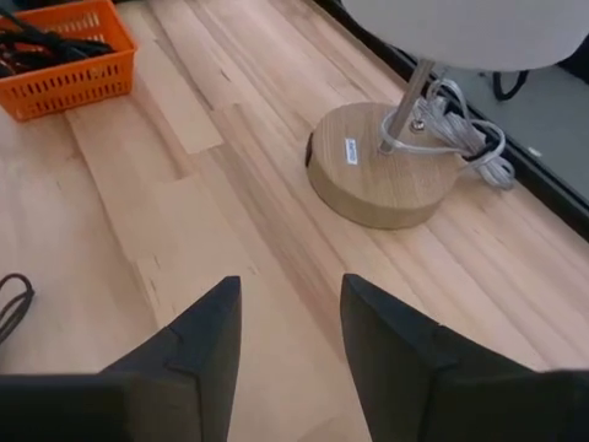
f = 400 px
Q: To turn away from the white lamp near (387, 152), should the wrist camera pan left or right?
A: Left.
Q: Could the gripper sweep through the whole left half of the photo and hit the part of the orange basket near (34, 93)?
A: Yes.
